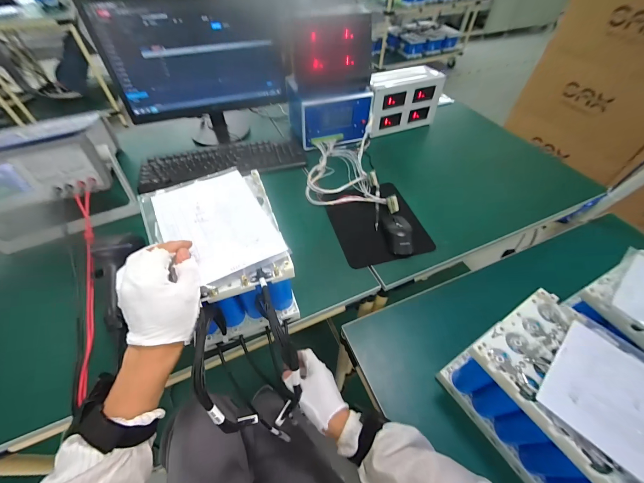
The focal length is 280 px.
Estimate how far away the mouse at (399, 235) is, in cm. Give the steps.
Opposite edges: (393, 214), (405, 257)
Real size ≈ 9.9 cm
Size in the image = √((405 - 393)² + (257 - 214)²) = 45 px
Distance = focal length × real size / size in the image = 280 × 9.9 / 45 = 61.6 cm
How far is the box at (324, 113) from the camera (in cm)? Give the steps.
Opposite edges: (288, 111), (371, 111)
Real size ≈ 25.1 cm
Size in the image = 371 - 288 = 83 px
Distance = focal length × real size / size in the image = 280 × 25.1 / 83 = 84.7 cm
